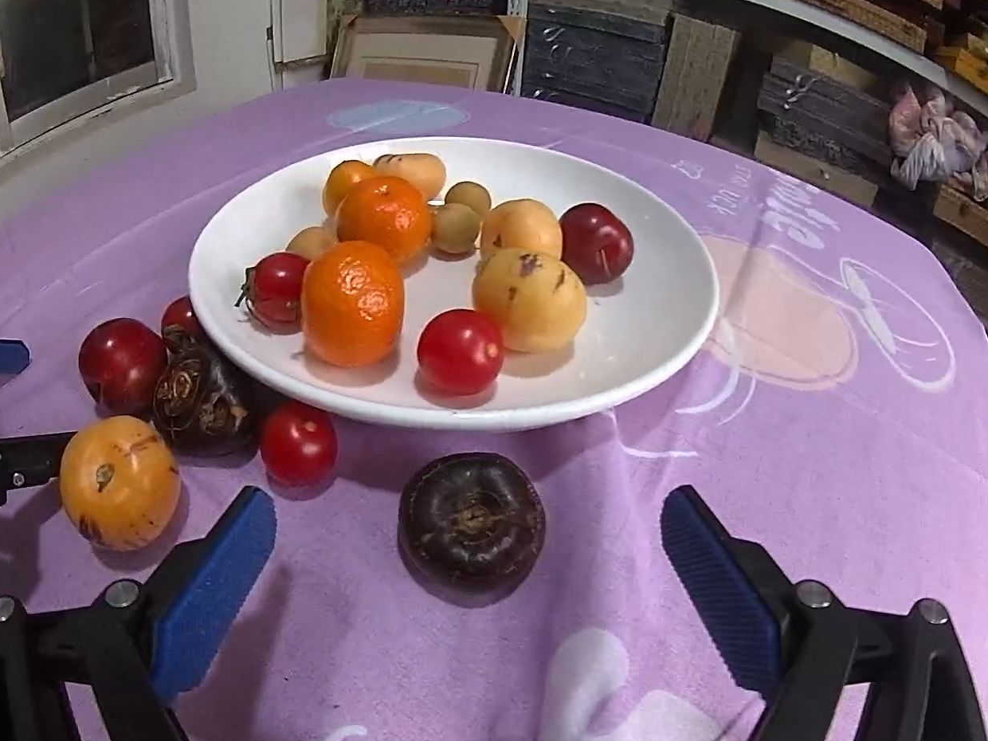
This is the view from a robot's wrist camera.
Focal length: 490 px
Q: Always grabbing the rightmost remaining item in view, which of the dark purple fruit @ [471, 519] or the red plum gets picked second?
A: the red plum
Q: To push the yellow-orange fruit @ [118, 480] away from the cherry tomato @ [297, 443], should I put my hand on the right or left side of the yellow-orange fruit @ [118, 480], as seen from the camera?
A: right
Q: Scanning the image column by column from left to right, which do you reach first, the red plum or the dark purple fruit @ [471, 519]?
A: the red plum
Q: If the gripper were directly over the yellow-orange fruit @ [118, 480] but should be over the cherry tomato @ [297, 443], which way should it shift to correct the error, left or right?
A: right
